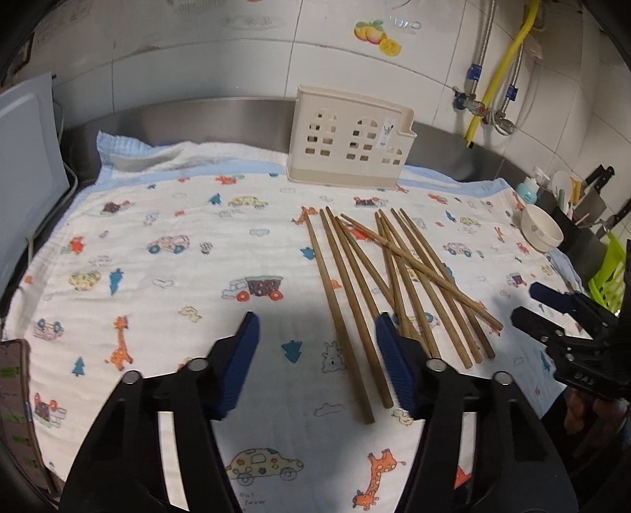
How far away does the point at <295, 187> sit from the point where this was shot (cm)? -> The depth is 34.7 centimeters.
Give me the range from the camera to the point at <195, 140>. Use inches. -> Somewhere near 13.6 inches.
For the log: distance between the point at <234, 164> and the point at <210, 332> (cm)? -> Best guess: 28.4 centimeters.
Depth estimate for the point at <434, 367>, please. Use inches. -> Roughly 2.8 inches from the viewpoint.
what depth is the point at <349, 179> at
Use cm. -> Roughly 36.8 centimeters from the viewpoint.
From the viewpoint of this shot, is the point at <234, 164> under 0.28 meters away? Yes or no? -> no
